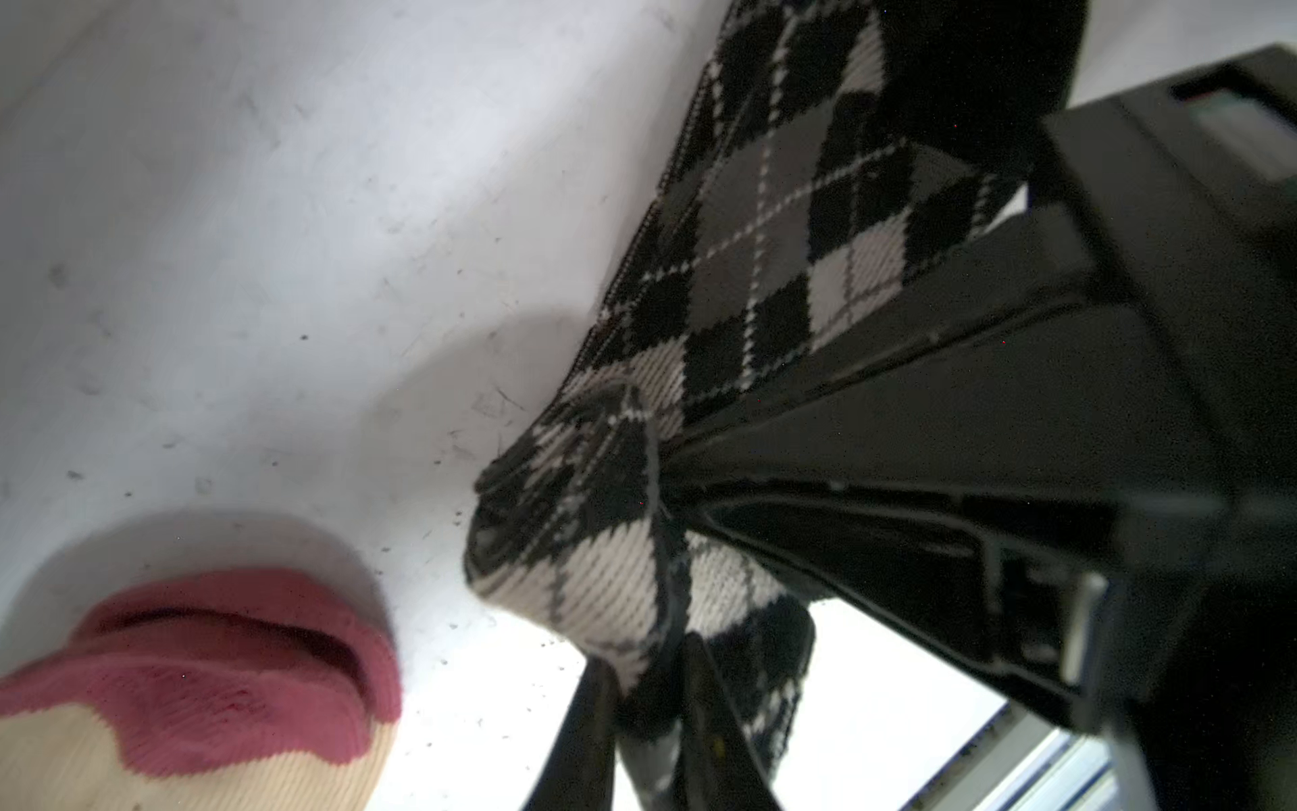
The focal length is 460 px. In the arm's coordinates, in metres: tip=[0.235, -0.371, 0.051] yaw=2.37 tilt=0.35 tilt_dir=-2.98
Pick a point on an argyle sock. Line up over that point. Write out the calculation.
Argyle sock: pixel (758, 282)
Spot straight below the gripper: (642, 659)
Error right in the picture ≈ 0.036 m
Error up in the picture ≈ 0.072 m
Picture right, in the arm's axes = (cos(yaw), sin(yaw)) = (cos(2.37), sin(2.37)) = (-0.717, 0.697)
Picture up, in the arm's axes = (-sin(yaw), cos(yaw)) = (-0.697, -0.717)
Move = error right × picture right + error up × picture up = 0.036 × (-0.717, 0.697) + 0.072 × (-0.697, -0.717) = (-0.076, -0.027) m
Goal = tip + move = (0.235, -0.371) + (-0.076, -0.027) = (0.159, -0.398) m
Distance to move = √((-0.076)² + (-0.027)²) = 0.081 m
Lined up to begin with (within 0.02 m)? 0.081 ≥ 0.02, so no
